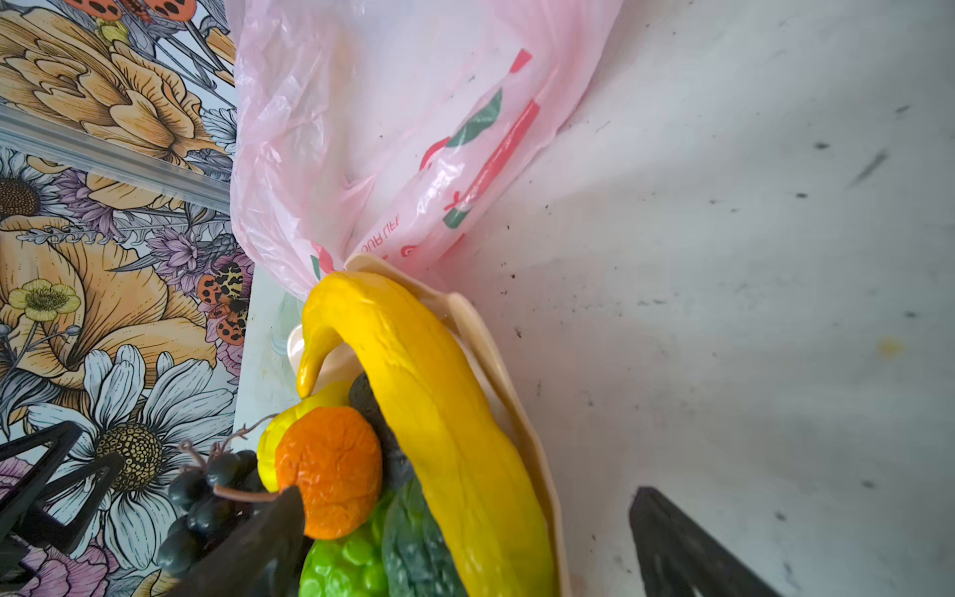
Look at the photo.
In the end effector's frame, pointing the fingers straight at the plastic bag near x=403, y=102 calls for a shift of 5.5 centimetres left and 11.3 centimetres up.
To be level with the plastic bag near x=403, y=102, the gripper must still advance 29.2 centimetres.
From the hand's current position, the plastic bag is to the left.
